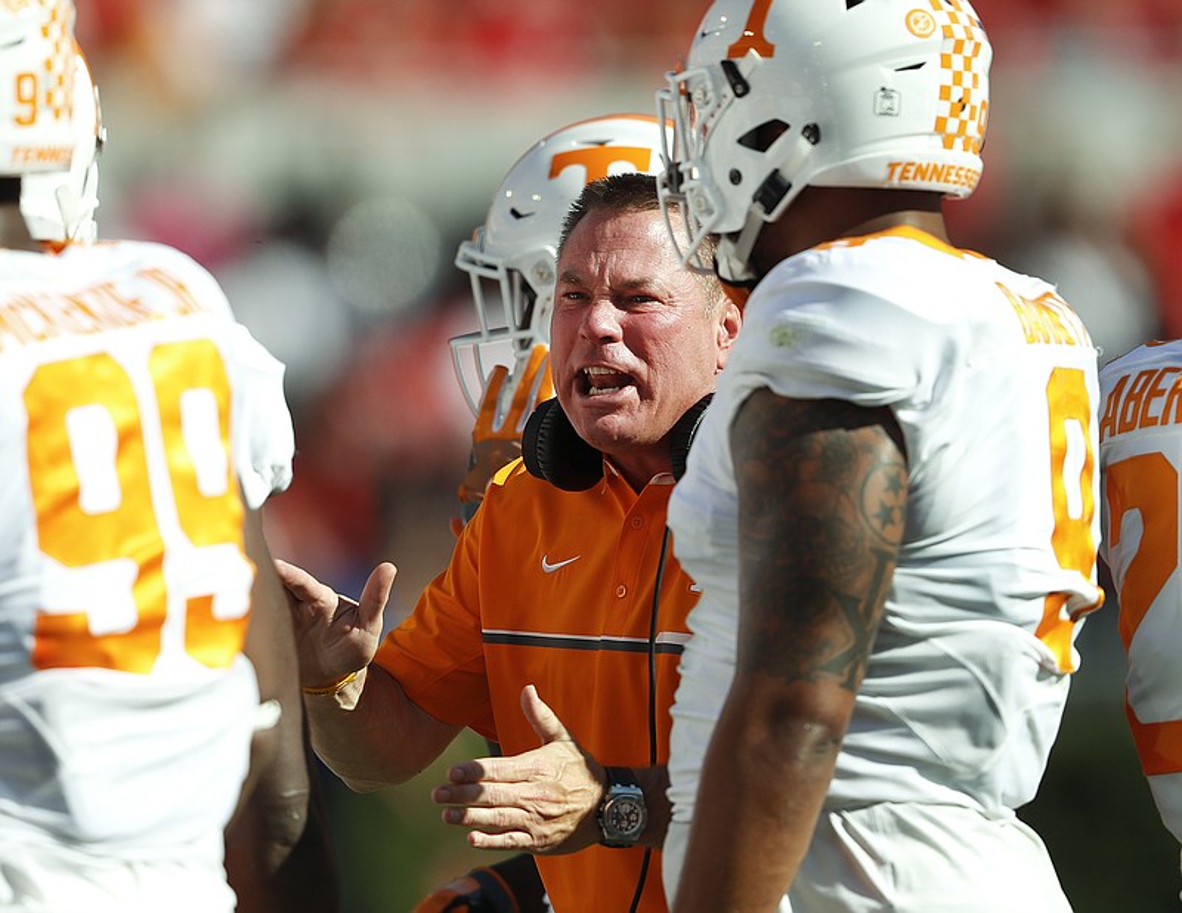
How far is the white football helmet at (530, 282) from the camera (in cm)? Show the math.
Edge pixels: (655, 117), (467, 407)
Real span ≈ 34.3 cm
Span in pixels = sqrt((655 - 467)^2 + (407 - 117)^2) = 346 px
Focal length ≈ 14640 px
Distance = focal length * real span / span in pixels = 14640 * 34.3 / 346 = 1451.3 cm
